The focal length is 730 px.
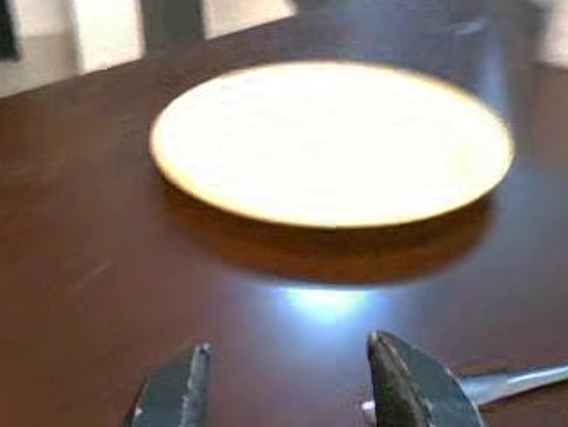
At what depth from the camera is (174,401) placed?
86 mm

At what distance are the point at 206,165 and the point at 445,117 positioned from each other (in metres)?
0.157

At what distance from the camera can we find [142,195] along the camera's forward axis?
1.300 ft

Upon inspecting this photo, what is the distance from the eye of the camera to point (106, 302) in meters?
0.319

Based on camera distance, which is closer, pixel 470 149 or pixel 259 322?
pixel 259 322

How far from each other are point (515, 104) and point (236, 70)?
203 millimetres

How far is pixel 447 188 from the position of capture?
1.281 feet

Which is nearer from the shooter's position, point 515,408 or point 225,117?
point 515,408

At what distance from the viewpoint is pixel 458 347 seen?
0.964 ft

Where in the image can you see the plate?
[331,142]

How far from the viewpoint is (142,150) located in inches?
17.42

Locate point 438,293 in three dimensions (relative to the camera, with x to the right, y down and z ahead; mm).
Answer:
(68, 36, 324)

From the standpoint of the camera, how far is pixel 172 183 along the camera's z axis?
40.8 centimetres

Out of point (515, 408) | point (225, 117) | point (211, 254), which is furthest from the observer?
point (225, 117)

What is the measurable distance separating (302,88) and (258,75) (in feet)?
0.109

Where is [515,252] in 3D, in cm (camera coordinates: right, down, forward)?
(10.9, 1.9, 35.0)

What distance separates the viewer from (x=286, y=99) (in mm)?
486

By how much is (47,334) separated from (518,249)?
22.2cm
